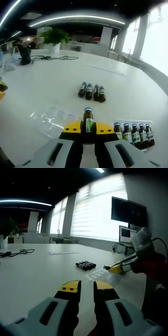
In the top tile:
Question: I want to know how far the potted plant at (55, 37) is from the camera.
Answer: Approximately 64 centimetres.

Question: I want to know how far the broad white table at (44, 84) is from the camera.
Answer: Approximately 26 centimetres.

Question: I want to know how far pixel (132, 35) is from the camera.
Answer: Approximately 214 centimetres.

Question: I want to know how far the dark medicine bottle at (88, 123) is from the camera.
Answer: Approximately 10 centimetres.

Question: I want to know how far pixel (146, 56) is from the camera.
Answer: Approximately 125 centimetres.

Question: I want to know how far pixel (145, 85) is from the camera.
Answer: Approximately 39 centimetres.

